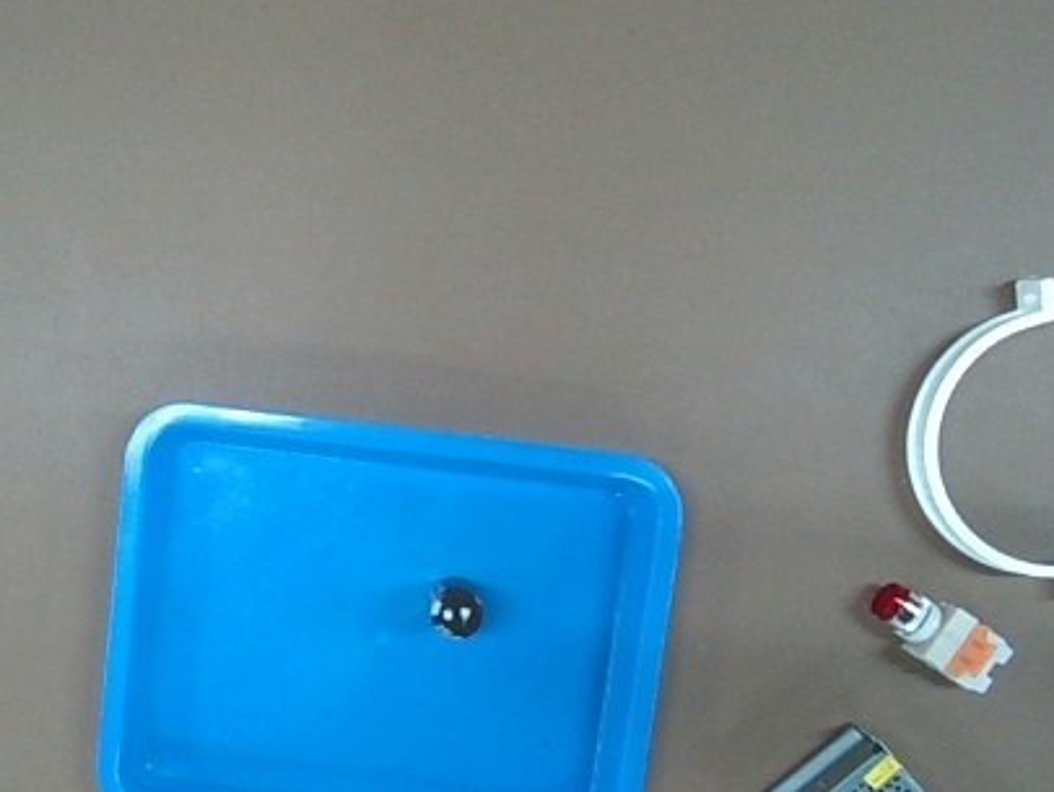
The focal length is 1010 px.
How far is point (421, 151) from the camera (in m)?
0.613
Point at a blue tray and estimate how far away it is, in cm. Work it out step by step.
Position in the image: (289, 699)
Endpoints: (112, 609), (658, 676)
Size in pixels = sqrt((658 - 112)^2 + (676 - 609)^2) = 550 px
Physical size: about 33.4 cm
Distance from the camera = focal length * physical size / size in pixels = 1010 * 33.4 / 550 = 61.3 cm
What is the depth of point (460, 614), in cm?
58.0
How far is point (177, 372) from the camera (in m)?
0.628
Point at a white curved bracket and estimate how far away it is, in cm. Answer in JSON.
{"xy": [1034, 294], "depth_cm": 58.9}
